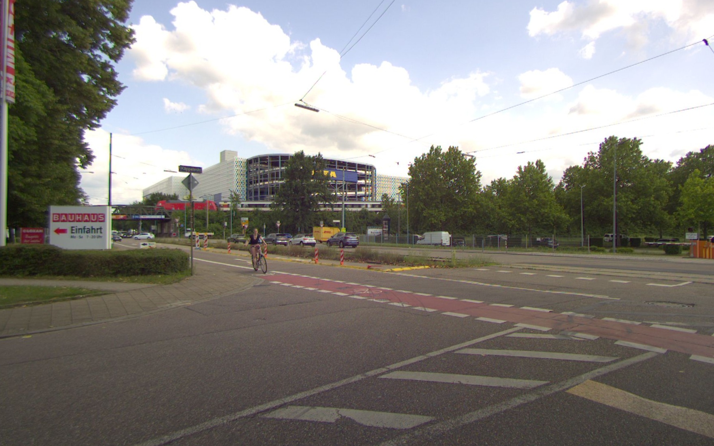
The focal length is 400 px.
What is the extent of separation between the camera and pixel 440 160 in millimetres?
65578

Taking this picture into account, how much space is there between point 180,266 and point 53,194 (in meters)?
13.4

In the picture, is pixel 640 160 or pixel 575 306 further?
pixel 640 160

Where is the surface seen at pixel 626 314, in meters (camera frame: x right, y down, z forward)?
(4.74, 1.54, 7.06)

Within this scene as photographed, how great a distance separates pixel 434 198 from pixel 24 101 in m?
52.9

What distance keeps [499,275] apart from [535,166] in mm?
57951

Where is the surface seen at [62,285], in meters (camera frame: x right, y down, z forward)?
(-7.00, 1.42, 9.41)

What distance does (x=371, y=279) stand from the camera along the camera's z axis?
1245 cm

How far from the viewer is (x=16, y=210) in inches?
810

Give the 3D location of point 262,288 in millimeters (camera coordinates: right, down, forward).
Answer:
(-2551, 1704, 10689)

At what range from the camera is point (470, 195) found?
63115 millimetres

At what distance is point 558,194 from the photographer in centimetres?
7207

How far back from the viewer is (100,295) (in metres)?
8.91

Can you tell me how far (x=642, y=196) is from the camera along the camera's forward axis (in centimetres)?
6079

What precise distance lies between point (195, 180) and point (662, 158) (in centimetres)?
9017

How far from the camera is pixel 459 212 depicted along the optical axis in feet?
222

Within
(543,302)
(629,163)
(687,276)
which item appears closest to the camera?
(543,302)

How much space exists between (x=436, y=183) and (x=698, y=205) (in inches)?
1415

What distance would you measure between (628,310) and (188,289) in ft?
32.3

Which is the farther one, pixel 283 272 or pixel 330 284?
pixel 283 272

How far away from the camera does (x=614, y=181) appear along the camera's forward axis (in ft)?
222

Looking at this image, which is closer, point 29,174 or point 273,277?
point 273,277

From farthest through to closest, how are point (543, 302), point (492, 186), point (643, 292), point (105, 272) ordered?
1. point (492, 186)
2. point (105, 272)
3. point (643, 292)
4. point (543, 302)
